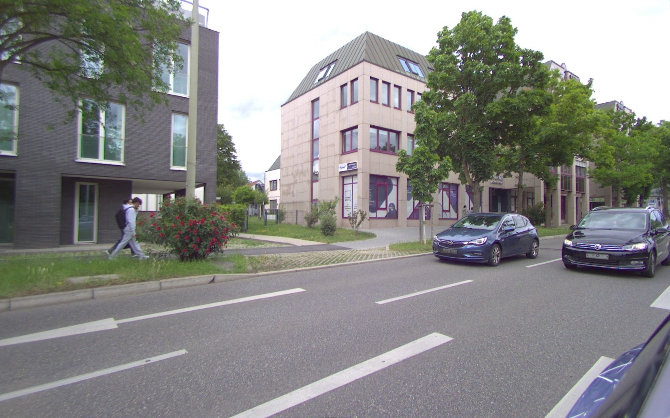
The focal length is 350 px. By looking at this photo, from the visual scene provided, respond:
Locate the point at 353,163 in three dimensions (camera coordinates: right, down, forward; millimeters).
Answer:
(1577, -2787, 24090)

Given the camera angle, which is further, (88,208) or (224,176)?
(224,176)

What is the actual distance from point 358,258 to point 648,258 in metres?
6.76

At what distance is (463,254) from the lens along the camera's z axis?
9.69 metres

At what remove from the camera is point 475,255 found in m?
9.30

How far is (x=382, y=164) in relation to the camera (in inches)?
961

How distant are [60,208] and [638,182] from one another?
162ft

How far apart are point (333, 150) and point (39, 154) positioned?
17183mm

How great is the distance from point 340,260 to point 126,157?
11252 millimetres

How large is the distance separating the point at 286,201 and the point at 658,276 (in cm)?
2674

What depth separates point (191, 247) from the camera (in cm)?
802

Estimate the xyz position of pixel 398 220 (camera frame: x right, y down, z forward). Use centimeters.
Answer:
(501, 111, 2554)

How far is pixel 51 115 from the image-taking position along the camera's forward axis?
13772 millimetres

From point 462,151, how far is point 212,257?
1435cm

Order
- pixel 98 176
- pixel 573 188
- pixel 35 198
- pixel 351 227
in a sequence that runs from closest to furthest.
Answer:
1. pixel 35 198
2. pixel 98 176
3. pixel 351 227
4. pixel 573 188

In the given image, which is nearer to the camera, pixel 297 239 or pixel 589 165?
pixel 297 239

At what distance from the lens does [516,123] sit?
17.6 metres

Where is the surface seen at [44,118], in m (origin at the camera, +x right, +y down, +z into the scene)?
(-11.26, -3.26, 13.61)

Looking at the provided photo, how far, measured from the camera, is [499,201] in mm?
34013

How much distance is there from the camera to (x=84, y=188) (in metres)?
18.6

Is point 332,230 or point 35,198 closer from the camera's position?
point 35,198

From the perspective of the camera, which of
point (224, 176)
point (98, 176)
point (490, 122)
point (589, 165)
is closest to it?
point (98, 176)

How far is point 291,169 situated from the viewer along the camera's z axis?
31.4 m
